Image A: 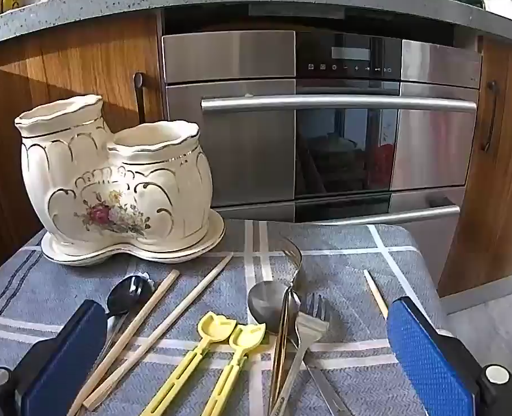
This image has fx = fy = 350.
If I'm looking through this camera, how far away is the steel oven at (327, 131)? 56.2 centimetres
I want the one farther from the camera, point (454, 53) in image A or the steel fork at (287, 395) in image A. point (454, 53) in image A
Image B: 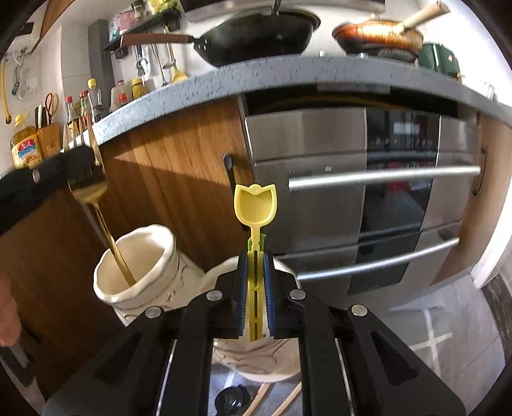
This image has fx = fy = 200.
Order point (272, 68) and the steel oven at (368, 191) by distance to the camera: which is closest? point (272, 68)
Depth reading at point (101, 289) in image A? 28.1 centimetres
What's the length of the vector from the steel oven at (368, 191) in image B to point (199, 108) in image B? 33.3 centimetres
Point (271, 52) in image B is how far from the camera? 37.9 centimetres
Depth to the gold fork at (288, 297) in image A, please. 26.1 centimetres
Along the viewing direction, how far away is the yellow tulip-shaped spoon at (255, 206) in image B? 11.8 centimetres
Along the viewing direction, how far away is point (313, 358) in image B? 4.5 centimetres
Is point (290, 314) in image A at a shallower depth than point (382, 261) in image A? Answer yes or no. yes
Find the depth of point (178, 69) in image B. 66.9 centimetres
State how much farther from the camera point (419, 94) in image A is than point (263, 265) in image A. 23.9 centimetres
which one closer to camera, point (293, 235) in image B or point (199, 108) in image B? point (199, 108) in image B
